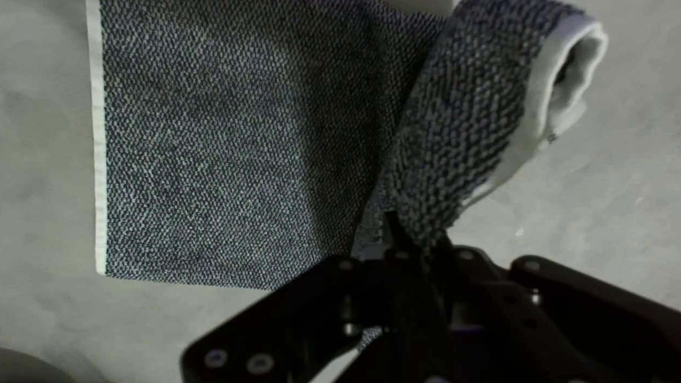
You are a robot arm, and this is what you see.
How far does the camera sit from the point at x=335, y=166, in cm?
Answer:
Roughly 31.1 cm.
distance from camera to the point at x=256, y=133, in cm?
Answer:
The camera is 29.0 cm from the point at x=256, y=133.
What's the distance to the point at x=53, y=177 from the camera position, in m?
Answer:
Approximately 0.290 m.
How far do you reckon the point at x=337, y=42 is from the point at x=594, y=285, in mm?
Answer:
That's roughly 219 mm.
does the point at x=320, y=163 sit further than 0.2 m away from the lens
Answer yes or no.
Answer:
yes
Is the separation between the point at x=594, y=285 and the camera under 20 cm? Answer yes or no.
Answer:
yes
